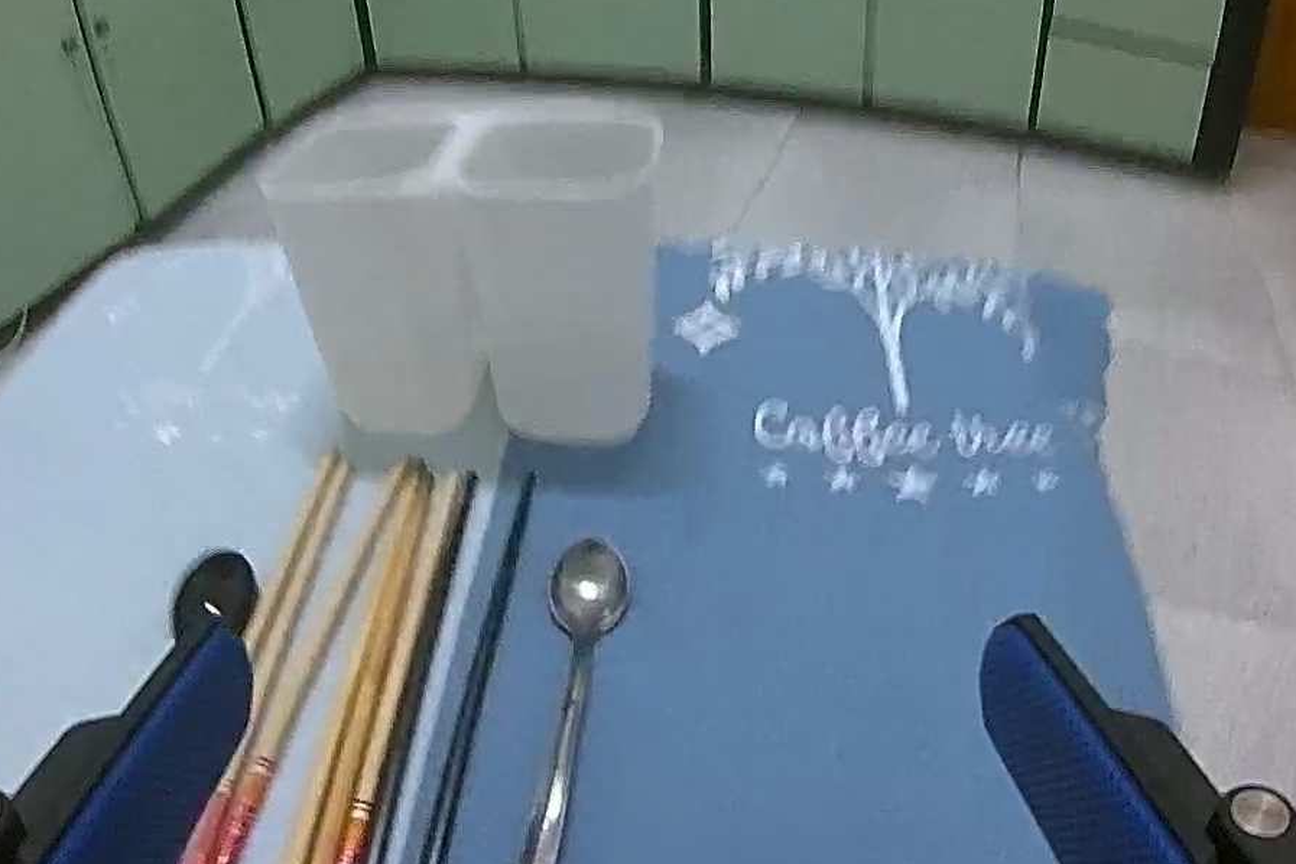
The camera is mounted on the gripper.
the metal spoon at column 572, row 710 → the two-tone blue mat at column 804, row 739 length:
7.5 cm.
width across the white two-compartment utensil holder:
14.3 cm.
